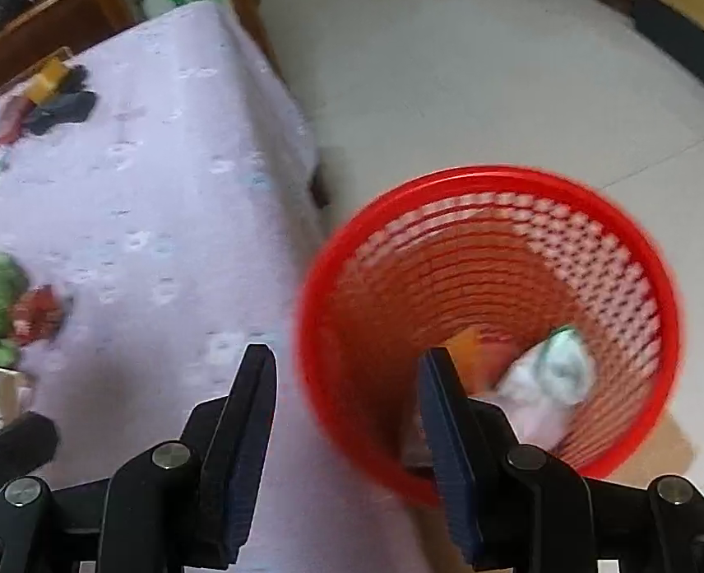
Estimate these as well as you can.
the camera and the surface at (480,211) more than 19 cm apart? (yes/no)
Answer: yes
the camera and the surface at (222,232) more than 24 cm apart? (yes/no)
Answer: yes
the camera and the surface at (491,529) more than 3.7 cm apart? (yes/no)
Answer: yes
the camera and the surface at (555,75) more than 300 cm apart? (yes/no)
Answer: no
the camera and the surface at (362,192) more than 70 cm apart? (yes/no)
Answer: yes
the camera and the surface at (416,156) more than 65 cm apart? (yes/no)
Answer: yes
